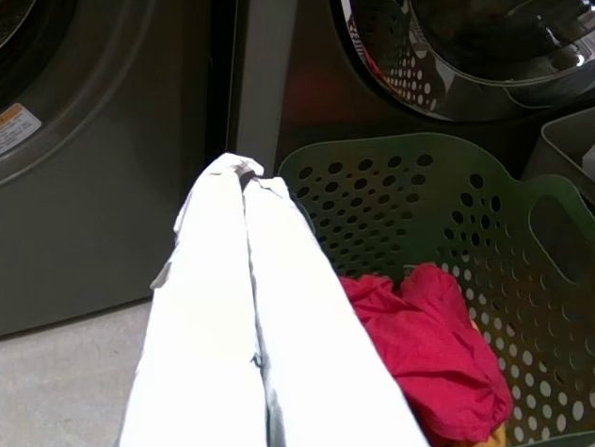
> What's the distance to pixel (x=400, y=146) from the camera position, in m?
Close to 0.784 m.
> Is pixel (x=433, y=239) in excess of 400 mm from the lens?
yes
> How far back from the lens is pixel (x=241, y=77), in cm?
About 69.9 cm from the camera.
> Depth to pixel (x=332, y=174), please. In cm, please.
Pixel (x=332, y=174) sits about 77.7 cm away.
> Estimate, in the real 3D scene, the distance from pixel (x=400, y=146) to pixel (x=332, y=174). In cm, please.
The distance is about 8.8 cm.
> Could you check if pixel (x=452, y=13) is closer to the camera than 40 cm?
no
